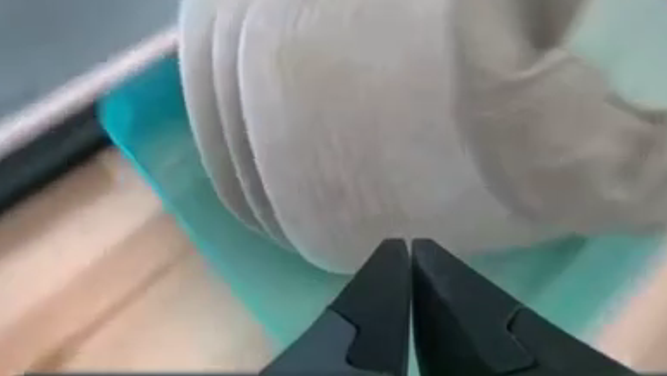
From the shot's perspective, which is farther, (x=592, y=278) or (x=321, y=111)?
(x=592, y=278)

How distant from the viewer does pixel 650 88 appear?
1.039 feet

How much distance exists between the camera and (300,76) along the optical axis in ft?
0.582

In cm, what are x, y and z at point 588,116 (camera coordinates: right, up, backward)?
(8.2, 2.3, -17.5)

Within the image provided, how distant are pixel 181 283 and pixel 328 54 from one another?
4.74 inches

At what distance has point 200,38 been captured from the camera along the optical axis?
0.192 meters

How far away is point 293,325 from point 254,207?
0.064m

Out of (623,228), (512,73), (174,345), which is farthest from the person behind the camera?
(174,345)

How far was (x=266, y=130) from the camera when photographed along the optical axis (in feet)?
0.597

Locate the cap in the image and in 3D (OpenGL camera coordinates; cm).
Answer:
(390, 99), at (1.8, 2.8, -17.5)

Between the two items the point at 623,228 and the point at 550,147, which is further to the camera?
the point at 623,228

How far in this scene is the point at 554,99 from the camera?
0.563ft

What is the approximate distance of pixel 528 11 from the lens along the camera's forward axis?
0.187m

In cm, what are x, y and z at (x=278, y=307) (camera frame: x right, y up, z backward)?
(-2.3, -5.1, -23.9)

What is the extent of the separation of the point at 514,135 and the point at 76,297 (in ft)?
0.589

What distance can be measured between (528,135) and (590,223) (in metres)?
0.045

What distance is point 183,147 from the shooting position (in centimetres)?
25.6

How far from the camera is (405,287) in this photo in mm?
85
